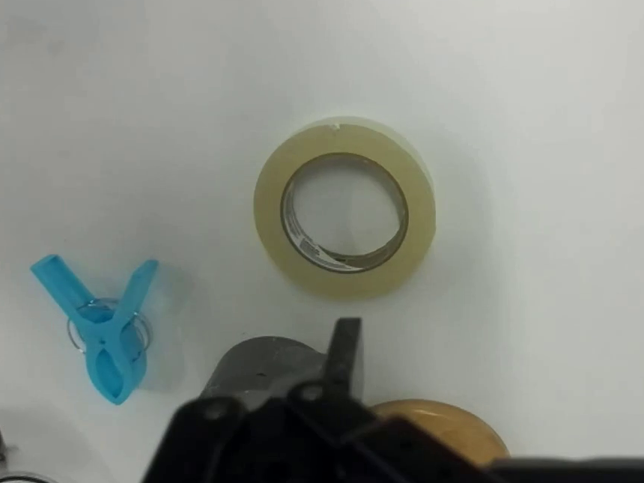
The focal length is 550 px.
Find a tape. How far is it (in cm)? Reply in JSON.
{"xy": [335, 274], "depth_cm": 36.5}
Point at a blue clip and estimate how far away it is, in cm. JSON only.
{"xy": [115, 356], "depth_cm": 40.3}
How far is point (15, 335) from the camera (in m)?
0.424
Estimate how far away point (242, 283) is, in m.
0.392
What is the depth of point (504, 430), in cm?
43.6
